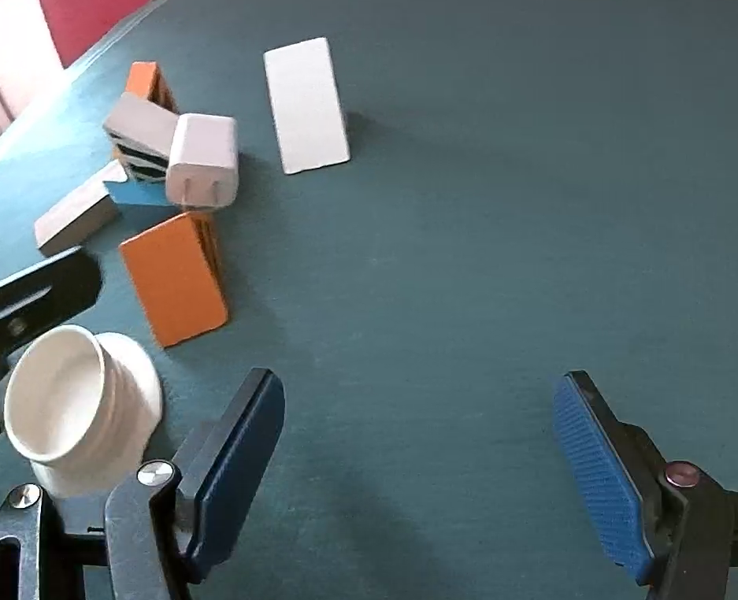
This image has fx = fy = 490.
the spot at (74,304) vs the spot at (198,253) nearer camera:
spot at (74,304)
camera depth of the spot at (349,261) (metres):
0.171
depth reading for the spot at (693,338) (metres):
0.124
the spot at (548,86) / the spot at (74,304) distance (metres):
0.223
